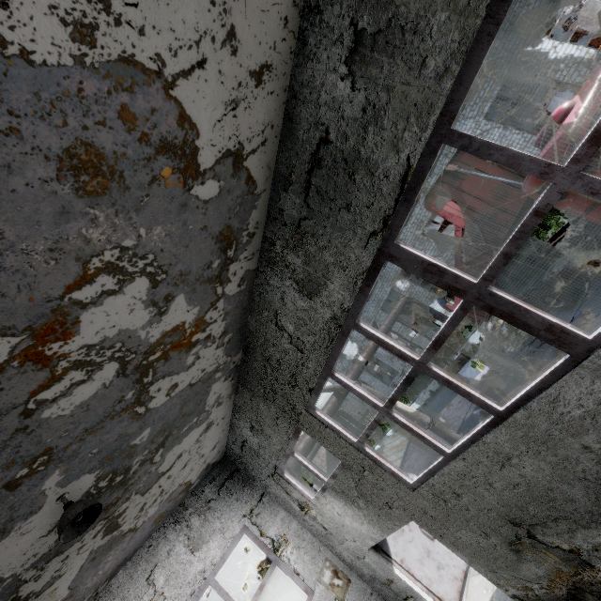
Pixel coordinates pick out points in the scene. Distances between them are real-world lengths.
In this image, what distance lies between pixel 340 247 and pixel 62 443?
423 cm

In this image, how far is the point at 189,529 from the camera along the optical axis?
8.38 metres

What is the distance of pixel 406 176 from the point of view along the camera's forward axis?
335cm

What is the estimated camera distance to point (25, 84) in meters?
1.79

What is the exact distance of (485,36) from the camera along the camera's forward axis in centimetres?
258

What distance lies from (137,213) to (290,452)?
674 centimetres

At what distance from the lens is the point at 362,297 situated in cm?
441

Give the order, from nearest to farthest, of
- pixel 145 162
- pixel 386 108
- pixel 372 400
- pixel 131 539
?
pixel 145 162 < pixel 386 108 < pixel 372 400 < pixel 131 539

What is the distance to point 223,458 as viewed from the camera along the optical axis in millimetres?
9945

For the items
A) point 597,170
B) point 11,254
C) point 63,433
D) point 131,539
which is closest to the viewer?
point 11,254

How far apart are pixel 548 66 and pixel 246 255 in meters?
24.6

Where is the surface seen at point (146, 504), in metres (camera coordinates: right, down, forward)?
(-3.42, 4.55, 6.70)

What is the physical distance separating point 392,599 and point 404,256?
9.48 metres

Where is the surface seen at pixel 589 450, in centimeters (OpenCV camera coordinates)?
(341, 177, 355)

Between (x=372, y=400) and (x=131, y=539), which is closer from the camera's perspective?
(x=372, y=400)

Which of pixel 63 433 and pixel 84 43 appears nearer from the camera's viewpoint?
pixel 84 43

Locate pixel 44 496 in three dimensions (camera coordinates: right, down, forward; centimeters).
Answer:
(-323, 247, 379)

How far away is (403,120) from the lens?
3135 mm

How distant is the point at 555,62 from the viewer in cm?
1791

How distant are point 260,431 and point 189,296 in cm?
515

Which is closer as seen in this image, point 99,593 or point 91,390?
point 91,390

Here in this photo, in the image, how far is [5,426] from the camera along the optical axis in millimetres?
2842

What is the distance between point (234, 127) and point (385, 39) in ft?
5.62
